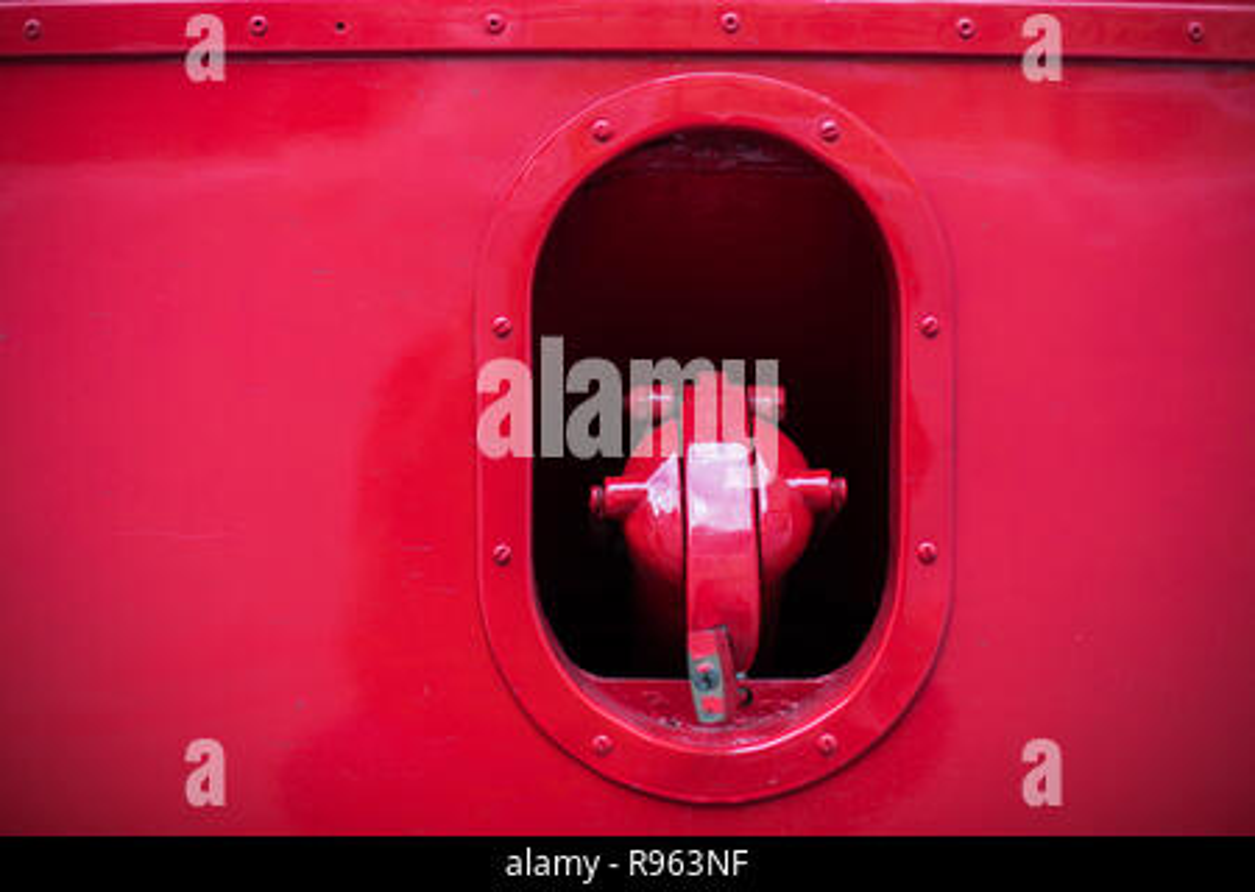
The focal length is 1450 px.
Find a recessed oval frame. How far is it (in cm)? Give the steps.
Location: (910, 464)
Opposite edges: (726, 73), (732, 798)
Apparent size = √((732 − 726)² + (798 − 73)²) = 725 px
Real size ≈ 28.8 cm
Distance = focal length × real size / apparent size = 1450 × 28.8 / 725 = 57.6 cm
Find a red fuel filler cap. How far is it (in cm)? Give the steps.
Location: (715, 522)
Opposite edges: (712, 372), (715, 720)
Apparent size = √((715 − 712)² + (720 − 372)²) = 348 px
Real size ≈ 14.1 cm
Distance = focal length × real size / apparent size = 1450 × 14.1 / 348 = 58.8 cm
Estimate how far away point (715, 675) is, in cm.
56.5
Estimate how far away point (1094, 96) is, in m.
0.572
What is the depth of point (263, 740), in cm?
58.2
